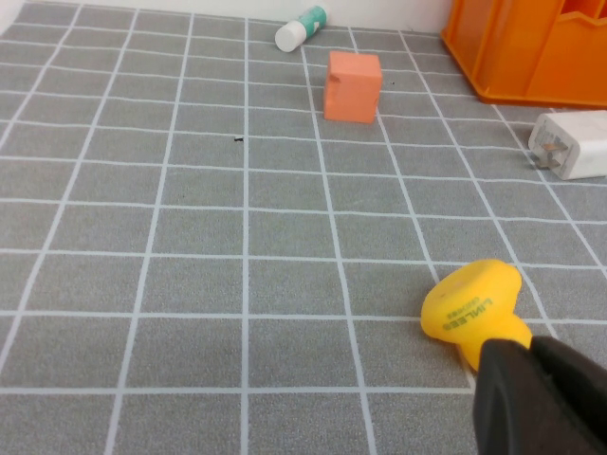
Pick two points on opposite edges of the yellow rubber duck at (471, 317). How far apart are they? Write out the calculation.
True size ≈ 4.0 cm
Opposite edges: (429, 336), (517, 298)
Size in the image = √((517 - 429)² + (336 - 298)²) = 96 px
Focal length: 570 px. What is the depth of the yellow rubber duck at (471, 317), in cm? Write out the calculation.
Distance = focal length · true size / size in the image = 570 · 4.0 / 96 = 23.8 cm
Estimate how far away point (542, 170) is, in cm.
39.2
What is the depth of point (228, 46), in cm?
50.0
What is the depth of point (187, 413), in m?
0.222
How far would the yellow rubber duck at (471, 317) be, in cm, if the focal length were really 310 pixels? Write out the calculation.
Distance = focal length · true size / size in the image = 310 · 4.0 / 96 = 12.9 cm
